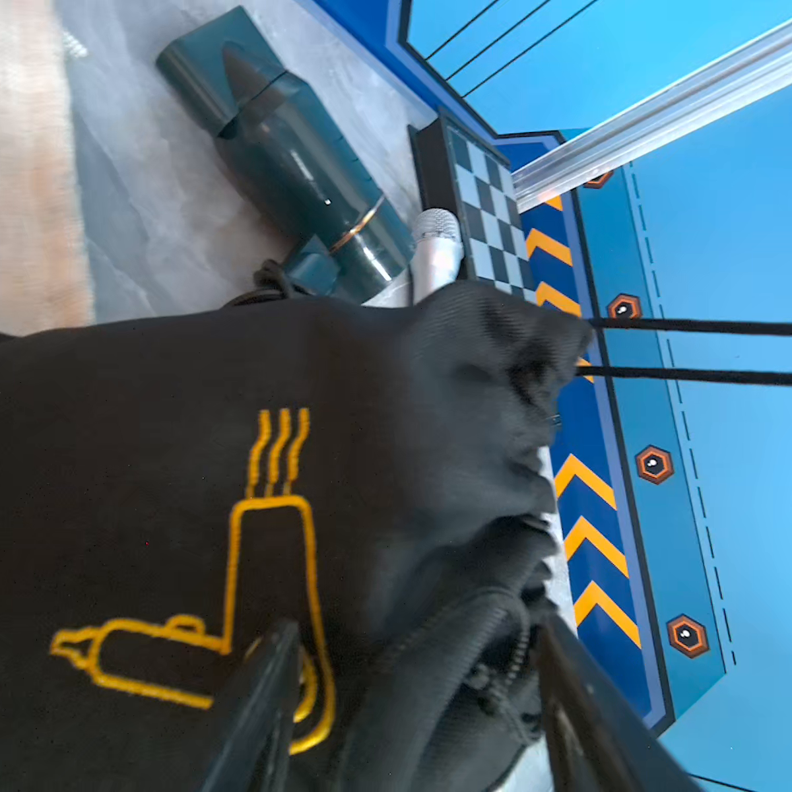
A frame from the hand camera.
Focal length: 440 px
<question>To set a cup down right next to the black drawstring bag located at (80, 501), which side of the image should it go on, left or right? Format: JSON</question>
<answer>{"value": "left"}</answer>
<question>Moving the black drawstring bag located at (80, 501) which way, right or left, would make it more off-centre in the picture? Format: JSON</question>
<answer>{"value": "left"}</answer>
